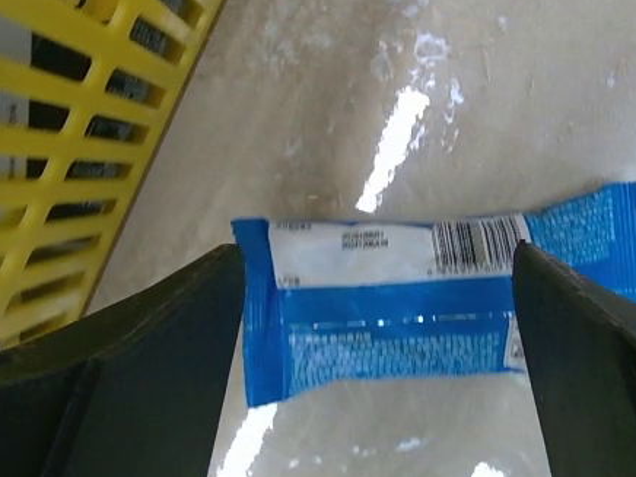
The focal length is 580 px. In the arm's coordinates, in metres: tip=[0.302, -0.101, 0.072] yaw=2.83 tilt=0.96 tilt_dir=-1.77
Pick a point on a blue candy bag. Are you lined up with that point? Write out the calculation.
Blue candy bag: pixel (372, 298)
Going straight down, the gripper lands at: (394, 253)
Gap right in the image ≈ -0.007 m
Gap up in the image ≈ -0.014 m
Image right, in the arm's axes = (cos(yaw), sin(yaw)) = (cos(2.83), sin(2.83)) = (-0.952, 0.307)
Image up, in the arm's axes = (-sin(yaw), cos(yaw)) = (-0.307, -0.952)
Move = gap right · image right + gap up · image up = -0.007 · (-0.952, 0.307) + (-0.014) · (-0.307, -0.952) = (0.011, 0.011) m
New position = tip + move = (0.302, -0.101) + (0.011, 0.011) = (0.313, -0.090) m
Distance to move = √(0.011² + 0.011²) = 0.016 m
Lined up (within 0.02 m)? 0.016 < 0.02, so yes
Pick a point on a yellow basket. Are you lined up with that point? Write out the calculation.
Yellow basket: pixel (28, 150)
Going straight down, the gripper lands at: (394, 253)
Gap right in the image ≈ -0.082 m
Gap up in the image ≈ 0.026 m
Image right, in the arm's axes = (cos(yaw), sin(yaw)) = (cos(2.83), sin(2.83)) = (-0.952, 0.307)
Image up, in the arm's axes = (-sin(yaw), cos(yaw)) = (-0.307, -0.952)
Move = gap right · image right + gap up · image up = -0.082 · (-0.952, 0.307) + 0.026 · (-0.307, -0.952) = (0.070, -0.050) m
New position = tip + move = (0.302, -0.101) + (0.070, -0.050) = (0.372, -0.151) m
Distance to move = √(0.070² + (-0.050)²) = 0.086 m
Lined up (within 0.02 m)? 0.086 ≥ 0.02, so no
